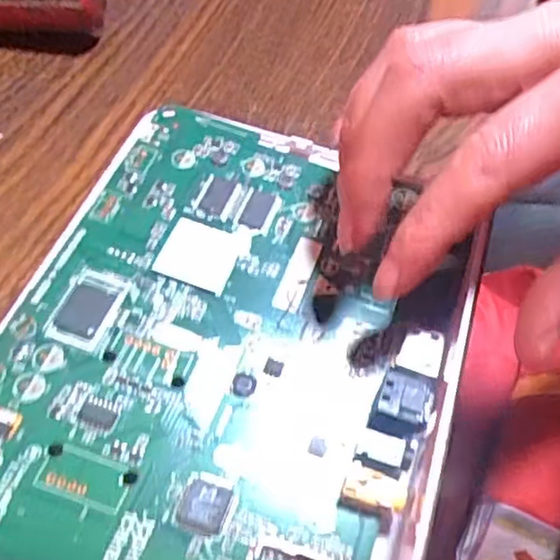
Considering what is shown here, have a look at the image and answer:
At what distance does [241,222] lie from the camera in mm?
197

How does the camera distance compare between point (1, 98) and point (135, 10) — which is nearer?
point (1, 98)

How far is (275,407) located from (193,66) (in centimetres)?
14.5

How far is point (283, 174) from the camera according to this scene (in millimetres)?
207

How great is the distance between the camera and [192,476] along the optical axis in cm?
15.7

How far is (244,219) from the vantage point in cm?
19.8

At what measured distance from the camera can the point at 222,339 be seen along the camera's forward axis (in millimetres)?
177

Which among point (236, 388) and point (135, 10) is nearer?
point (236, 388)

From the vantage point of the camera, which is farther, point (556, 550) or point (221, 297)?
point (556, 550)

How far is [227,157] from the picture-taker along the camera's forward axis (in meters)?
0.208

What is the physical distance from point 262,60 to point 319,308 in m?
0.119

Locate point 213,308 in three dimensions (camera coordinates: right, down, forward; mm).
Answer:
(-18, 8, 181)

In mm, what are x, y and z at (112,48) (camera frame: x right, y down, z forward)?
(-63, -88, 254)

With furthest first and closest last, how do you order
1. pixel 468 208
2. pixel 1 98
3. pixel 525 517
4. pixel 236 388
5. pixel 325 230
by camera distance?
pixel 525 517 > pixel 1 98 > pixel 325 230 > pixel 236 388 > pixel 468 208

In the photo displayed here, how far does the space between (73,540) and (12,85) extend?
6.52 inches

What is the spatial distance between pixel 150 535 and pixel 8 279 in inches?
3.56

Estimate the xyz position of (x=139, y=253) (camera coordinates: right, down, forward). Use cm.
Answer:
(-3.9, -0.8, 18.8)

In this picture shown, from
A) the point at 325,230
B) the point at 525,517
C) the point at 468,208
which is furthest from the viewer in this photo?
the point at 525,517

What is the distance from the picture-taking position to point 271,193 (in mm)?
203

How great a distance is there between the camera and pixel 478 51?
14.8cm

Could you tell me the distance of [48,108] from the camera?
0.237 metres

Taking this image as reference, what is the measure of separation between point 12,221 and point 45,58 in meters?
0.076

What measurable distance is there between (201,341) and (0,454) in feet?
0.174
